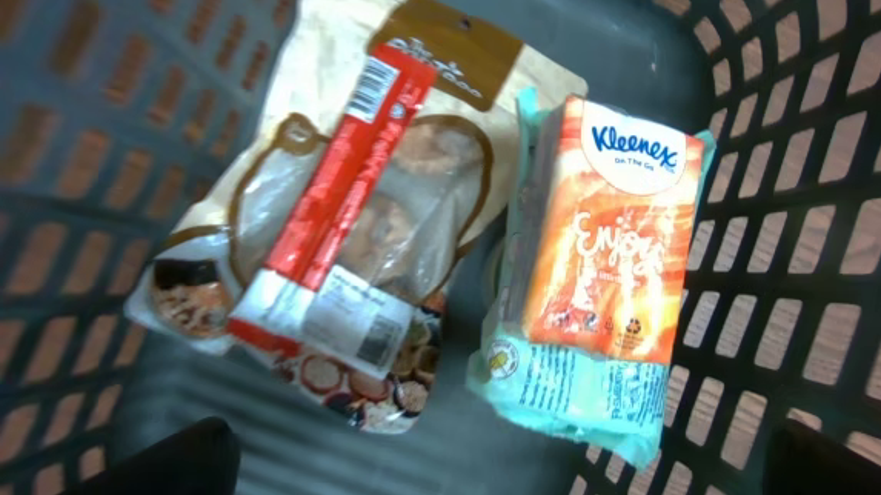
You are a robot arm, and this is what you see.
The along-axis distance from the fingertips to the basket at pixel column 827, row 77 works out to 14.4 cm.
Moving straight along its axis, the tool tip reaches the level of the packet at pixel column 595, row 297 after 6.1 cm.
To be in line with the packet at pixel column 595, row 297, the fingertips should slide 3.1 cm to the right.
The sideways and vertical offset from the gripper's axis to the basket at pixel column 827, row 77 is 13.6 cm to the right and 5.4 cm up.
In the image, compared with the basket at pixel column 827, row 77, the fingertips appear lower.
